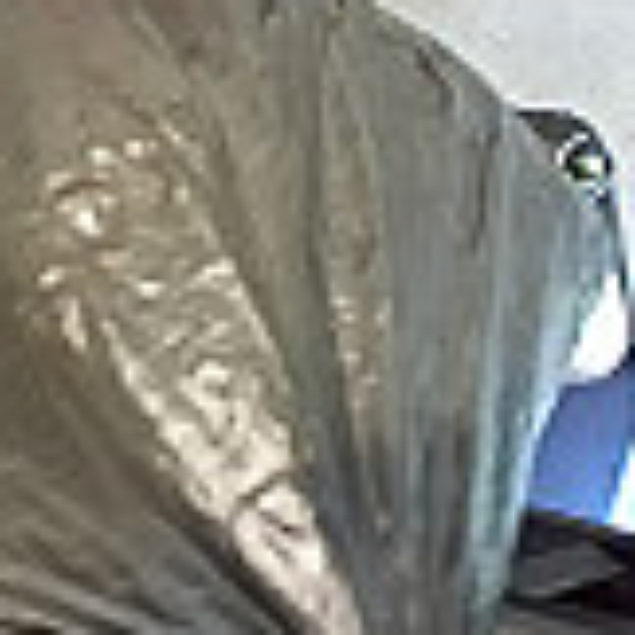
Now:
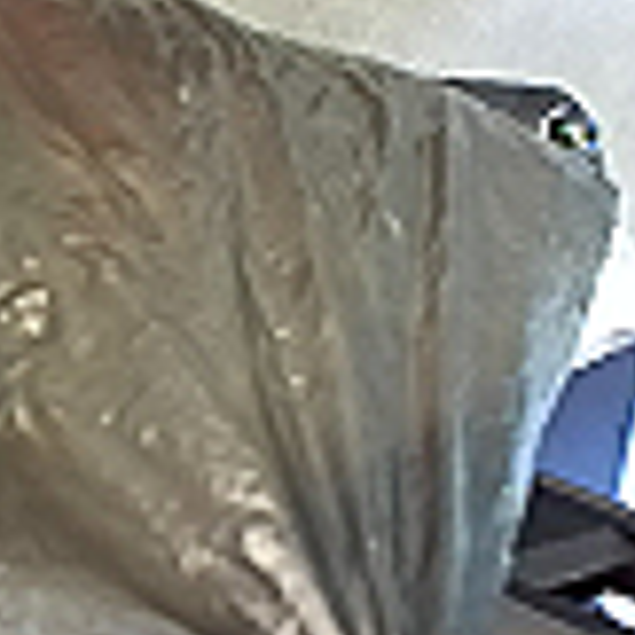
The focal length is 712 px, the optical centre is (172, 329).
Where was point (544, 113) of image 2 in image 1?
[560, 143]
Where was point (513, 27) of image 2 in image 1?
[528, 32]
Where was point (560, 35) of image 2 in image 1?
[574, 42]
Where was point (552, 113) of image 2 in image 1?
[568, 144]
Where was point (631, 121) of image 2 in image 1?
out of view
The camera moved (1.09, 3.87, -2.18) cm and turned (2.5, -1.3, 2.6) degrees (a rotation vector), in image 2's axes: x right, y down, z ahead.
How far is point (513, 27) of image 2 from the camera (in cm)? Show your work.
Match in image 1: (528, 32)
Lens distortion: small
With the camera's turn undone = (528, 32) rotated by (-2.5, 1.3, -2.6) degrees = (529, 49)
Disparity in y = 49 - 27 = 22 px
Pixels from centre = 49 - 329 = -280 px
Depth = (focal length * move down - pixels from centre * move ahead) / disparity = (712 * 3.87 - (-280) * (-2.18)) / 22 = (2755.44 - 610.4) / 22 = 2145.04 / 22 = 97.5 cm
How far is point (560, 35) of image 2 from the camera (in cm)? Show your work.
Match in image 1: (574, 42)
Lens distortion: small
With the camera's turn undone = (574, 42) rotated by (-2.5, 1.3, -2.6) degrees = (576, 56)
Disparity in y = 56 - 35 = 21 px
Pixels from centre = 56 - 329 = -273 px
Depth = (focal length * move down - pixels from centre * move ahead) / disparity = (712 * 3.87 - (-273) * (-2.18)) / 21 = (2755.44 - 595.14) / 21 = 2160.3 / 21 = 102.9 cm
